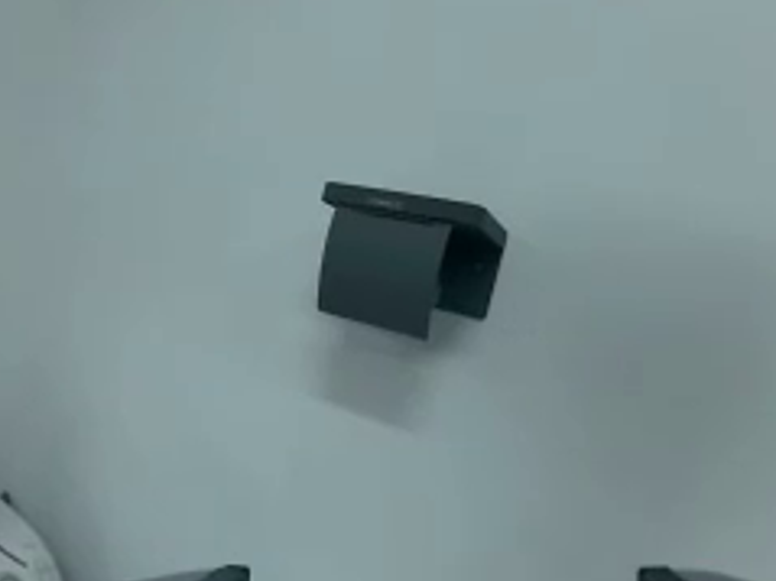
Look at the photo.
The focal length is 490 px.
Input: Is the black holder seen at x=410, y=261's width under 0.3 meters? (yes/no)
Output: Yes
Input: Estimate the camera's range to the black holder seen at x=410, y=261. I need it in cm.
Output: 44.4
